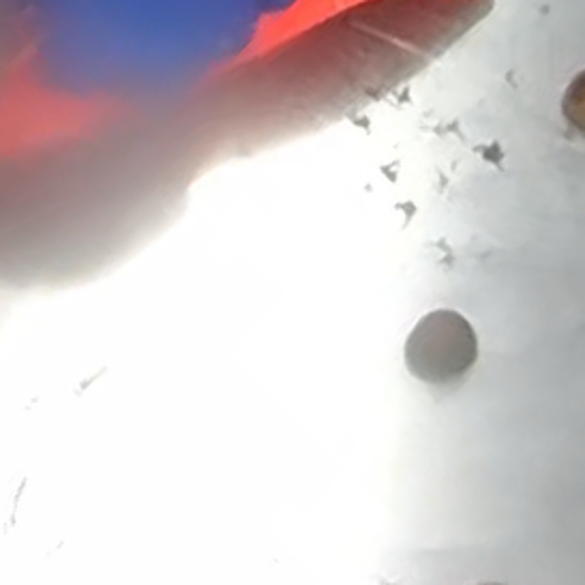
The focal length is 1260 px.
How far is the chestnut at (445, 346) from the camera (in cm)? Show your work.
Endpoints: (442, 308), (442, 384)
Actual span ≈ 2.7 cm
Apparent span = 384 - 308 = 76 px
Distance = focal length · actual span / apparent span = 1260 · 2.7 / 76 = 44.8 cm
